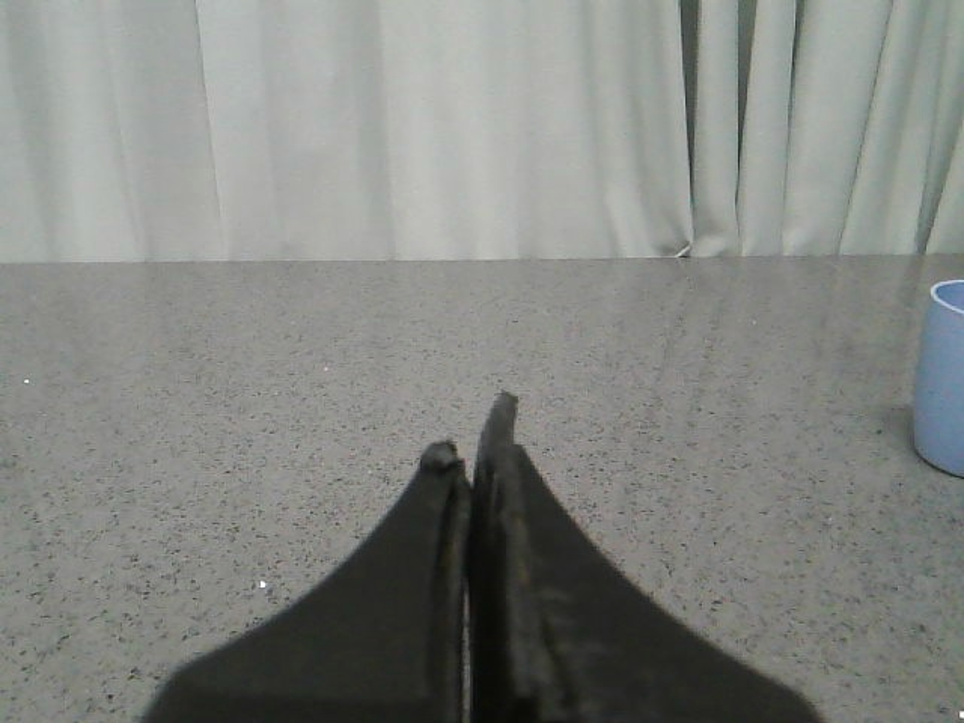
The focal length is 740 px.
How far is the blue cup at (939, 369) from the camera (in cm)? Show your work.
True size ≈ 11.2 cm
Endpoints: (939, 283), (939, 467)
Size in the image = 467 - 283 = 184 px
Distance from the camera = focal length * true size / size in the image = 740 * 11.2 / 184 = 45.0 cm
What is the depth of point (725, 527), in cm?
40.4
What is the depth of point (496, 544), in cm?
9.5
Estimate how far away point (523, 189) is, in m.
0.818
